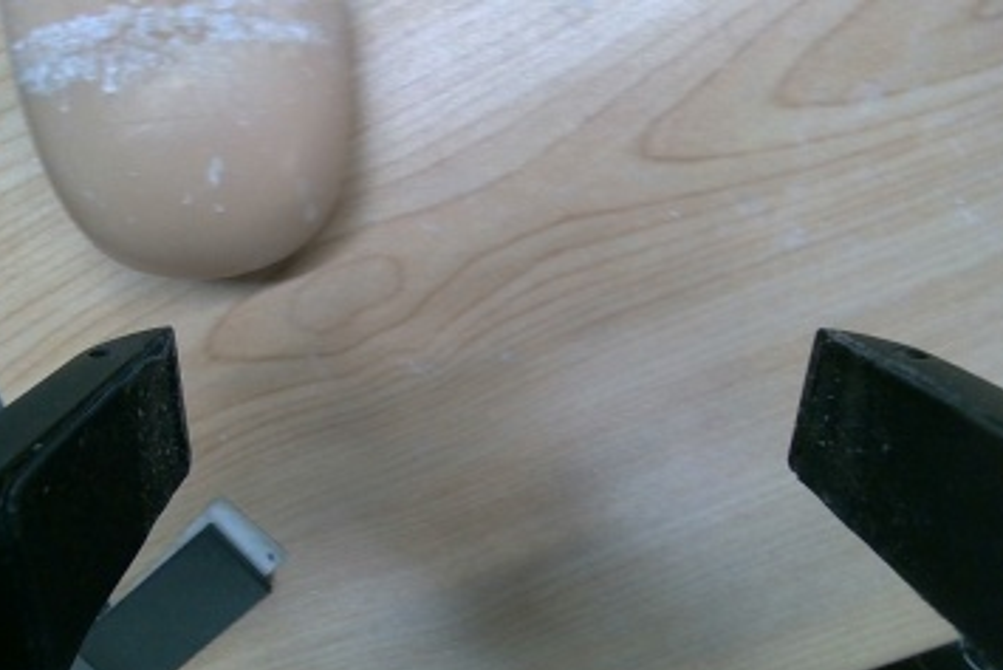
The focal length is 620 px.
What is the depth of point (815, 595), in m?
0.137
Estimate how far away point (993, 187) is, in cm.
12.2
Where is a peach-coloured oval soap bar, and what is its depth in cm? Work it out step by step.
Pixel: (187, 94)
Edge pixels: (35, 139), (348, 139)
Span in the image = 348 - 35 = 313 px
True span ≈ 5.2 cm
Distance from the camera = focal length × true span / span in the image = 620 × 5.2 / 313 = 10.3 cm
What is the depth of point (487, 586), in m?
0.139
